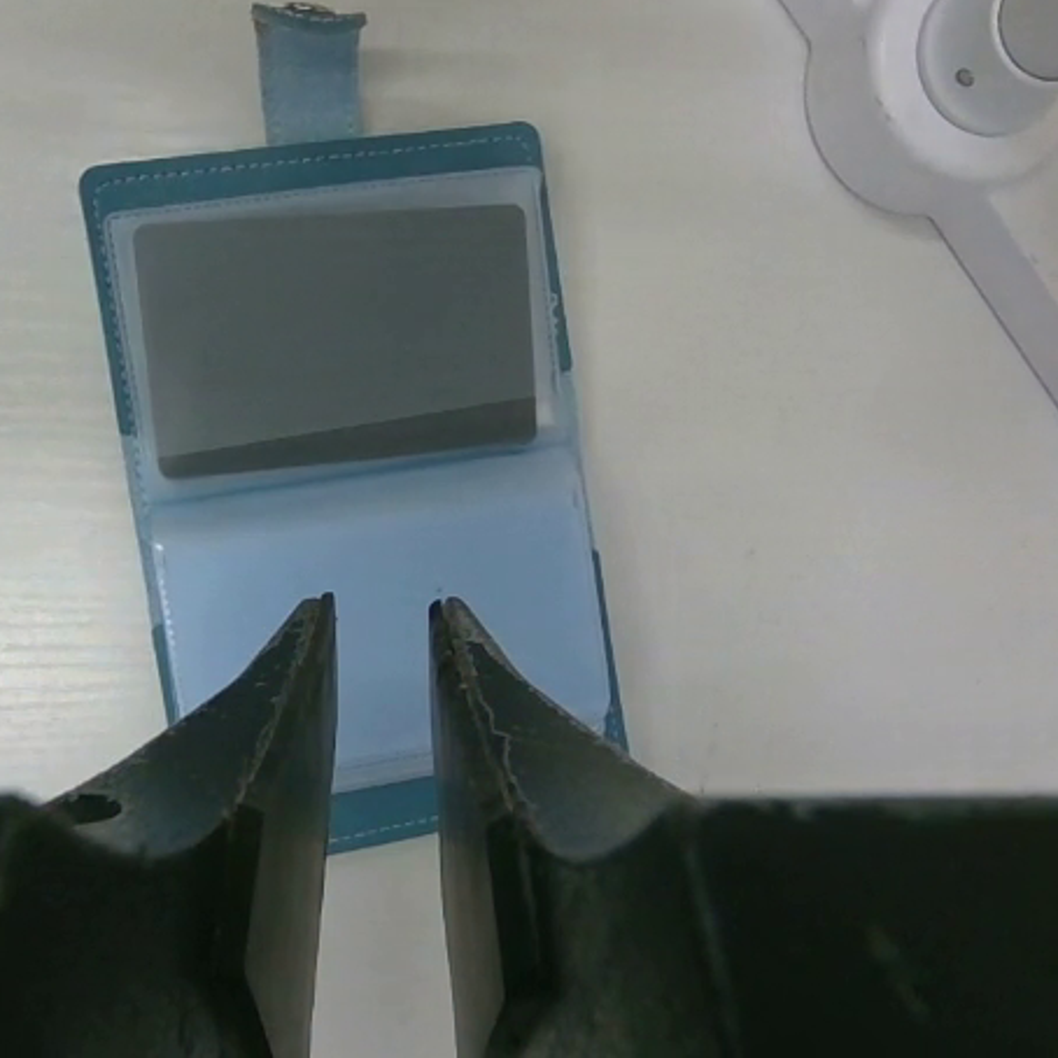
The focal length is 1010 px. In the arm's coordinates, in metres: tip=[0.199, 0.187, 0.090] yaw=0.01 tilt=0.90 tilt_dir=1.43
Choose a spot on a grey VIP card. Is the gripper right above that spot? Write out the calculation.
Grey VIP card: at (336, 325)
Going straight down, the gripper lands at: (324, 578)
Offset right in the image ≈ 0.003 m
Offset up in the image ≈ 0.055 m
Image right, in the arm's axes = (cos(yaw), sin(yaw)) = (cos(0.01), sin(0.01)) = (1.000, 0.010)
Image up, in the arm's axes = (-sin(yaw), cos(yaw)) = (-0.010, 1.000)
Move = offset right × image right + offset up × image up = 0.003 × (1.000, 0.010) + 0.055 × (-0.010, 1.000) = (0.002, 0.055) m
New position = tip + move = (0.199, 0.187) + (0.002, 0.055) = (0.201, 0.242) m
Length of the move = √(0.002² + 0.055²) = 0.055 m
Lined up (within 0.02 m)? 0.055 ≥ 0.02, so no
